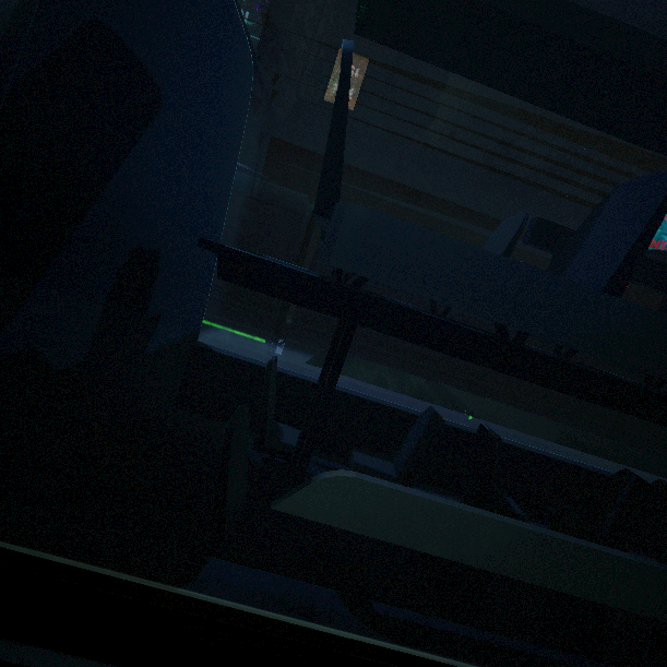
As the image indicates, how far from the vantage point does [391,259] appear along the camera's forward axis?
1268mm

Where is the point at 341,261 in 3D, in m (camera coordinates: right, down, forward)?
(0.03, -0.26, 1.28)

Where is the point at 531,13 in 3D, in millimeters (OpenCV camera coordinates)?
(1053, -1709, 1856)

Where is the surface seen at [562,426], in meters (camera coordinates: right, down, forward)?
(2.48, 1.01, 3.79)

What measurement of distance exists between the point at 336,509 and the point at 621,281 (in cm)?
159

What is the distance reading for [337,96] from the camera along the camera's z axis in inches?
56.4

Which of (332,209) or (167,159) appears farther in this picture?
(167,159)

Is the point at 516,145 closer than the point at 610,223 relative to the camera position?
No

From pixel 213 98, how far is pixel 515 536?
308 centimetres

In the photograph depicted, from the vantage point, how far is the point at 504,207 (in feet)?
80.4

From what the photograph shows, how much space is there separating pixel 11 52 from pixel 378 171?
25.4 m

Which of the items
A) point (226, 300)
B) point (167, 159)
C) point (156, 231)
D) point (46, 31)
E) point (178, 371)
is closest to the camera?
point (46, 31)

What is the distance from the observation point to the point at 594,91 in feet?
7.17

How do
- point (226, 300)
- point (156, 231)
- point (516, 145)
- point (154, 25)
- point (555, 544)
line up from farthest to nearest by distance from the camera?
point (516, 145)
point (226, 300)
point (156, 231)
point (154, 25)
point (555, 544)

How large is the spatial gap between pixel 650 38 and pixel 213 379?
413 cm

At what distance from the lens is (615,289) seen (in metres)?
1.57

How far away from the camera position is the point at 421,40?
88.9 inches

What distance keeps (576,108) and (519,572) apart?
2.86m

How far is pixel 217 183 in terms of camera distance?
2969mm

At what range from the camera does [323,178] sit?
1.46 m

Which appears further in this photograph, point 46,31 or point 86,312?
point 86,312

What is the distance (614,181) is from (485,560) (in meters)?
44.6

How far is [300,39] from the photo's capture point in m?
71.3
